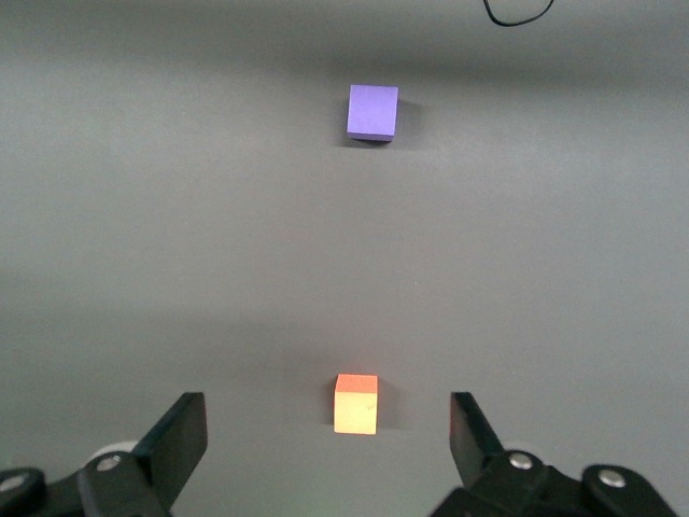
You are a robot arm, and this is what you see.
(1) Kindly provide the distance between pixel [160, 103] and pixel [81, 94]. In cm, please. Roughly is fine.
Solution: About 12 cm, straight-line.
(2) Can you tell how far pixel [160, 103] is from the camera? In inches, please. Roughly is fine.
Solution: About 24 in.
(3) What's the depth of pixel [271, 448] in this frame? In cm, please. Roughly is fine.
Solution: Approximately 67 cm.
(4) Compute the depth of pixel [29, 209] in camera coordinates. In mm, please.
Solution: 638 mm.
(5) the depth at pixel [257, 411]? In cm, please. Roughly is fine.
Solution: The camera is 66 cm from pixel [257, 411].
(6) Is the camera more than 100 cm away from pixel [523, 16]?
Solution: no
